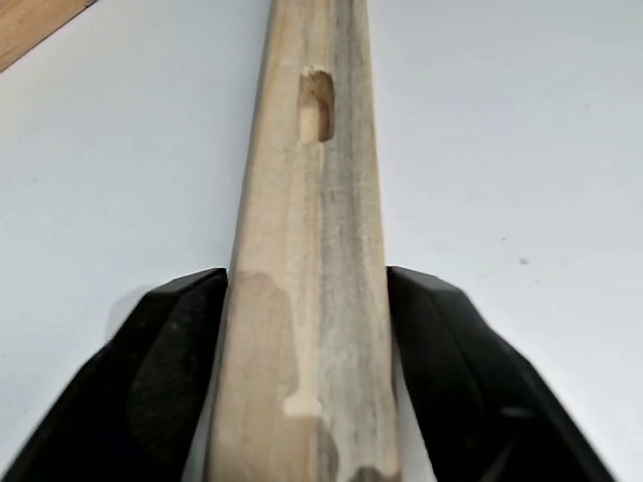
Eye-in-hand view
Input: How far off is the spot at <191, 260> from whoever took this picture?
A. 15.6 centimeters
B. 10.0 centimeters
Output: B
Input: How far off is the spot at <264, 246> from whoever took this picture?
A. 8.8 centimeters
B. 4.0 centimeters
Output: A
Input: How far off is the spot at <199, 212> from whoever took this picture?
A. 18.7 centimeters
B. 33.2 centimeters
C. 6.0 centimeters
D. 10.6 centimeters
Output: D
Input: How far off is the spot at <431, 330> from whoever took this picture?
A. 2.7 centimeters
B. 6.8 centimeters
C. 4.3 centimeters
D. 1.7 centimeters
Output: B
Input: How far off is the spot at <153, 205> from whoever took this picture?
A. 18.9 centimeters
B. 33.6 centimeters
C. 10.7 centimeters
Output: C
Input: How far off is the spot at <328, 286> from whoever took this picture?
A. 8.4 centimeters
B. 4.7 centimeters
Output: A
